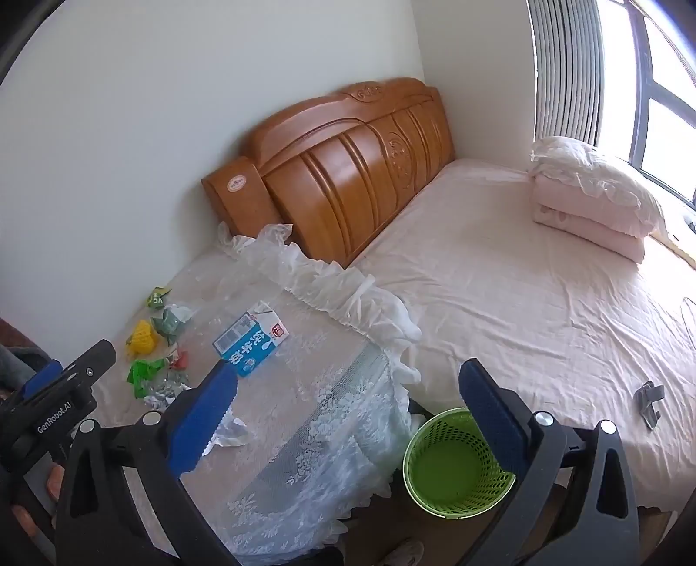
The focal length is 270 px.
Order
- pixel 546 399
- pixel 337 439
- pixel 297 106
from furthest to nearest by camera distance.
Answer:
pixel 297 106 → pixel 546 399 → pixel 337 439

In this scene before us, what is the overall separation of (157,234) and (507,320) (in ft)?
3.37

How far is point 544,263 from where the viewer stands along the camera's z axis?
0.81m

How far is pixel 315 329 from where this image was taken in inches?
16.75

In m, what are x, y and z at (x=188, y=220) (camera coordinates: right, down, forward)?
(-0.448, -0.185, 0.645)

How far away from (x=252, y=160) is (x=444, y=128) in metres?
1.24

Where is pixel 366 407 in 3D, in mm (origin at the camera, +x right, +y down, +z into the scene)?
(30, 187, 385)

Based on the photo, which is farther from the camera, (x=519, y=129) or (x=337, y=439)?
(x=519, y=129)

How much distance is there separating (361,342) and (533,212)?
3.528 ft

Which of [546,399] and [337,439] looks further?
[546,399]

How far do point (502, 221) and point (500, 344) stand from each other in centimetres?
62.6

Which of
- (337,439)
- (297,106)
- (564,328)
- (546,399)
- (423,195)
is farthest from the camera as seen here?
(423,195)

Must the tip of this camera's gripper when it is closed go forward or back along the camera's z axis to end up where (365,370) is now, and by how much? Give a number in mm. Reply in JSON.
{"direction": "forward", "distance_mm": 249}

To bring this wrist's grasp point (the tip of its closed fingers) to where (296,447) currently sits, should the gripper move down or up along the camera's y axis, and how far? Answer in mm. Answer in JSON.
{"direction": "down", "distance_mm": 179}

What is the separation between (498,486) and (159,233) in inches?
42.12

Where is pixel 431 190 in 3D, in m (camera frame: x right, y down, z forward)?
(0.429, -0.491, 1.263)

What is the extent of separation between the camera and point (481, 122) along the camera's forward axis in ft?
4.24

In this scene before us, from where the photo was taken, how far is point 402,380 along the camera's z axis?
451 millimetres

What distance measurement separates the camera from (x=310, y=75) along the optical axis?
2.454ft

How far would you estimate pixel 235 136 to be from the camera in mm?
658

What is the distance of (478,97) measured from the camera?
118.0 centimetres

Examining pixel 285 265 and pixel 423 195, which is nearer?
pixel 285 265

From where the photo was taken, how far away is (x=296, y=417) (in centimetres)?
32.6

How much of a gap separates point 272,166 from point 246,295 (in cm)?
40.8

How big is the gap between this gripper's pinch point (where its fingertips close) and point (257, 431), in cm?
28.0

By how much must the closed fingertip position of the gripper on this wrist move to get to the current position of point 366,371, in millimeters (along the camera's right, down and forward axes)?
(28, 88, 250)

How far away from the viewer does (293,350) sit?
0.41 metres
